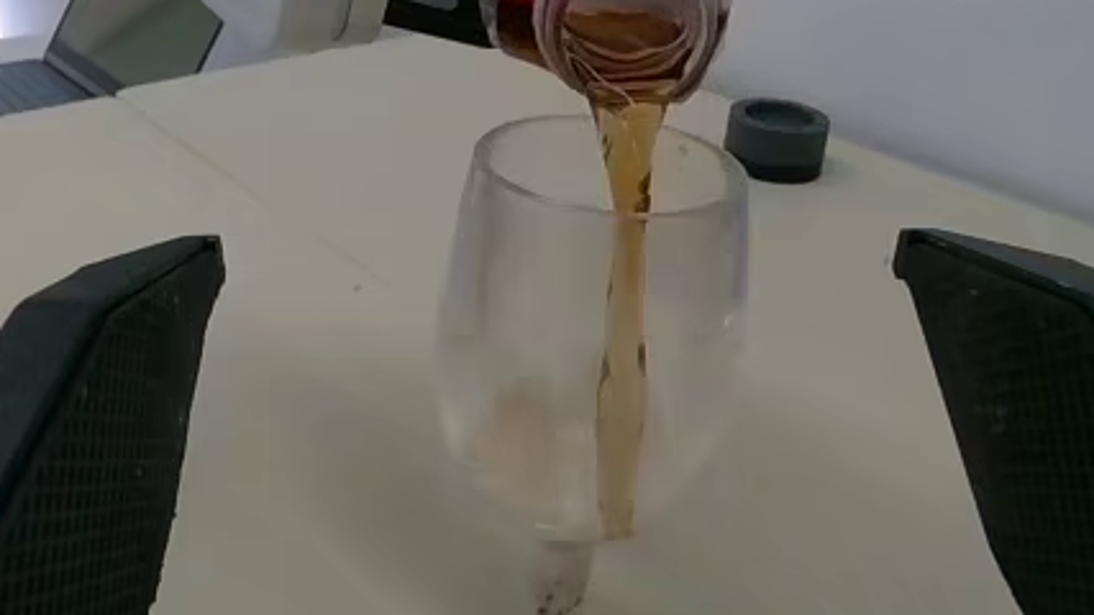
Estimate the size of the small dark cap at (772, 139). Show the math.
True size ≈ 6.4 cm
Opposite edges: (727, 132), (825, 149)
Size in the image = √((825 − 727)² + (149 − 132)²) = 99 px
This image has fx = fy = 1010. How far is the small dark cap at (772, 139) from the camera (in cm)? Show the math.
Depth = focal length × true size / size in the image = 1010 × 6.4 / 99 = 65.3 cm
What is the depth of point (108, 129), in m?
0.71
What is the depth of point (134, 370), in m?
0.08
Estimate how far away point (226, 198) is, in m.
0.59
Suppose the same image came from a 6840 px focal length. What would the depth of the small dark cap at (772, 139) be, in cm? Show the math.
Depth = focal length × true size / size in the image = 6840 × 6.4 / 99 = 442.2 cm
